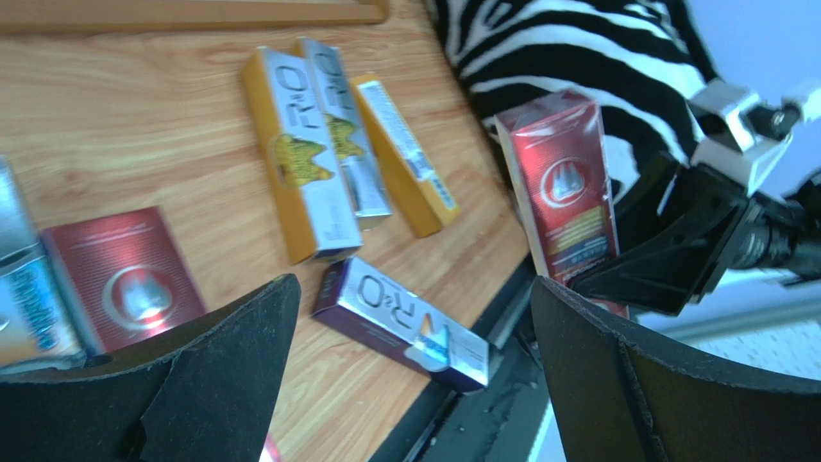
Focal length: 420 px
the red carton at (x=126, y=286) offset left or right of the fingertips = left: 0.15 metres
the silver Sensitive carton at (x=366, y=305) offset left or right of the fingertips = left: 0.04 metres
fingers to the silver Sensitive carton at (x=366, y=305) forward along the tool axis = 0.09 metres
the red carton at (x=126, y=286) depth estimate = 0.22 metres
